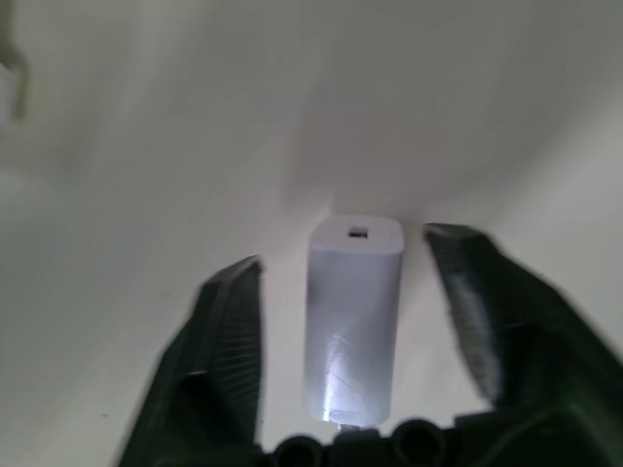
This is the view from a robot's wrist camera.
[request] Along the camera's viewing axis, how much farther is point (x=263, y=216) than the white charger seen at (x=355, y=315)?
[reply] 2.7cm
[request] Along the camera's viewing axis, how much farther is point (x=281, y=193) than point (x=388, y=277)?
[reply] 2.6cm
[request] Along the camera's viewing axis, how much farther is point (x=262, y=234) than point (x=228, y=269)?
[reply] 2.6cm
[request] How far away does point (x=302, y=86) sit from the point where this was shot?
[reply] 11.0cm
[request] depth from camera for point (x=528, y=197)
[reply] 10.8cm
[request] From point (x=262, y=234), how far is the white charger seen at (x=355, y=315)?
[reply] 4.4cm
